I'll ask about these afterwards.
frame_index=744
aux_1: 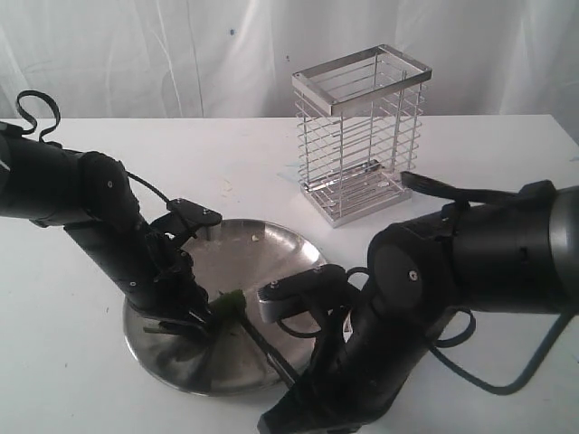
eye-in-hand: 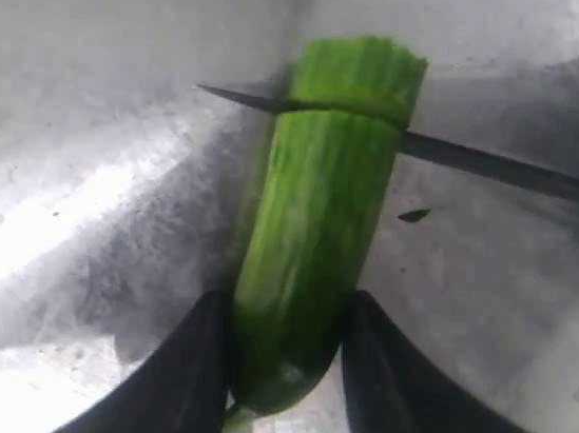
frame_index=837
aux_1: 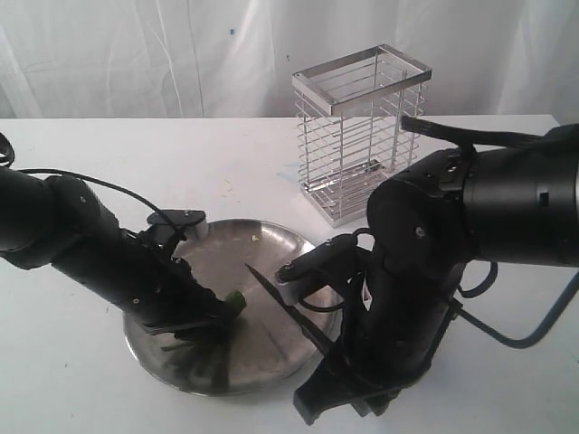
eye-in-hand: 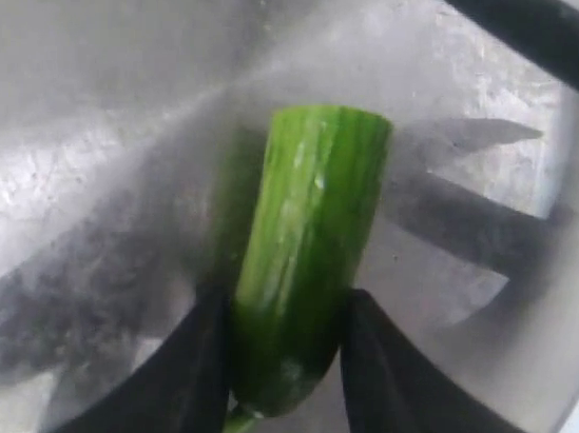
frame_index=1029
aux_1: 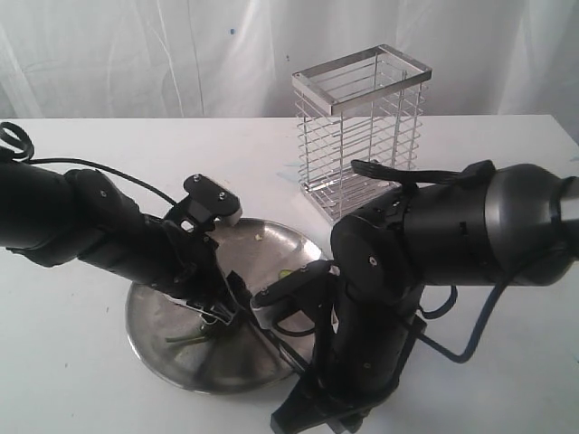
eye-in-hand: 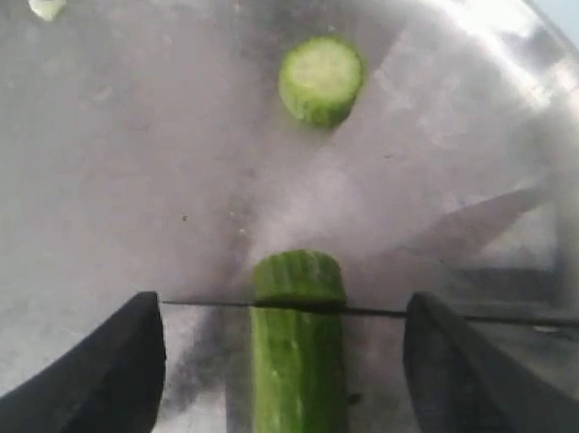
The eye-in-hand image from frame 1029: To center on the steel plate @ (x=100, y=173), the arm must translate left.
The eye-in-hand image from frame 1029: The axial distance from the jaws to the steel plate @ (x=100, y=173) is 5 centimetres.
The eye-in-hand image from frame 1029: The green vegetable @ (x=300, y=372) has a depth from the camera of 13 centimetres.
